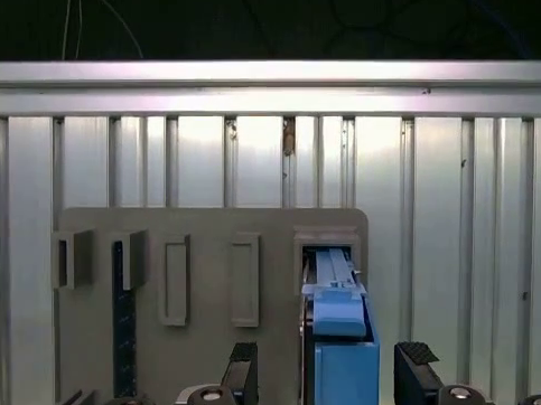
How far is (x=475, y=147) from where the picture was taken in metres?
0.287

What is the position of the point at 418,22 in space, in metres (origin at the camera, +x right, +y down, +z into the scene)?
(0.366, -0.445, 1.062)

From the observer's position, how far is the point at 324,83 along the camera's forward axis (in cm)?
29.5

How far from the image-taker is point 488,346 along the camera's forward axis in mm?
293

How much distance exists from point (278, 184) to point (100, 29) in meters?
1.059

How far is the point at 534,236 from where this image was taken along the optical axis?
0.286 m

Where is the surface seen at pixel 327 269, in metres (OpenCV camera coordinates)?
(0.027, 0.031, 0.210)

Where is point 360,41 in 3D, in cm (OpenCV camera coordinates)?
(22.3, -40.0, 108.0)

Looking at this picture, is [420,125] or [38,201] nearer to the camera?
[420,125]

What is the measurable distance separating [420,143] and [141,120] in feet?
0.624

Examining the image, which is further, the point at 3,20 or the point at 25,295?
the point at 3,20

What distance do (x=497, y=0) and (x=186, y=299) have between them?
1.117 metres

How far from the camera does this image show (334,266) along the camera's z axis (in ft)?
0.690

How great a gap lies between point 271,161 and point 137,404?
0.205 m

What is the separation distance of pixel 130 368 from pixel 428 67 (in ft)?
0.919

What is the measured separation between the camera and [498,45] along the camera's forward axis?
1.043 meters

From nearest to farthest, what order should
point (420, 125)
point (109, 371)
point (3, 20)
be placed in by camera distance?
1. point (420, 125)
2. point (109, 371)
3. point (3, 20)

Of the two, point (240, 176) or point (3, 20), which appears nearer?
point (240, 176)

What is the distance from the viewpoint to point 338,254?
0.795 ft

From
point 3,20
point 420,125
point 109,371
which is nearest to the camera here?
point 420,125

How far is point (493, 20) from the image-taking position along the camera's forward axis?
1042mm

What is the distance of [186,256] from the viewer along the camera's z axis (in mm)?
294

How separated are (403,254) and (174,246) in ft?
0.498
